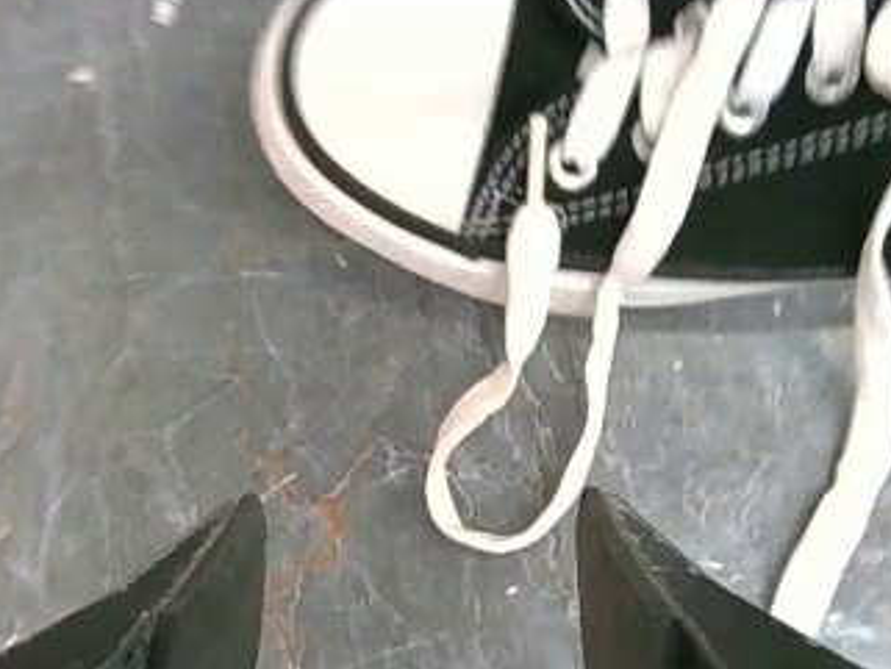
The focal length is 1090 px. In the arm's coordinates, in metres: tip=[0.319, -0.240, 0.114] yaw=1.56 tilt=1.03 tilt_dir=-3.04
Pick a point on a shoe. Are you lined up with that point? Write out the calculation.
Shoe: pixel (567, 106)
Where the gripper would land if it went straight down: (505, 529)
Error right in the image ~ 0.018 m
Error up in the image ~ 0.080 m
Image right, in the arm's axes = (cos(yaw), sin(yaw)) = (cos(1.56), sin(1.56)) = (0.011, 1.000)
Image up, in the arm's axes = (-sin(yaw), cos(yaw)) = (-1.000, 0.011)
Move = error right * image right + error up * image up = 0.018 * (0.011, 1.000) + 0.080 * (-1.000, 0.011) = (-0.080, 0.019) m
Goal = tip + move = (0.319, -0.240) + (-0.080, 0.019) = (0.239, -0.221) m
Length of the move = sqrt((-0.080)**2 + 0.019**2) = 0.082 m
Lined up (within 0.02 m)? 0.082 >= 0.02, so no
